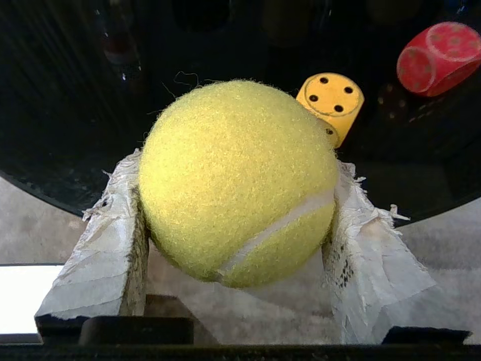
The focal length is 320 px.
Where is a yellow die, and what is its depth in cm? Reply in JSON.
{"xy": [331, 96], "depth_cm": 26.5}
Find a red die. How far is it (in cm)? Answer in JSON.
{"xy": [442, 54], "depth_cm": 27.6}
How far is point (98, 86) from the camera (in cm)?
35.5
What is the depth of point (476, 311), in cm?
61.9
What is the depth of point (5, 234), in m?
0.765
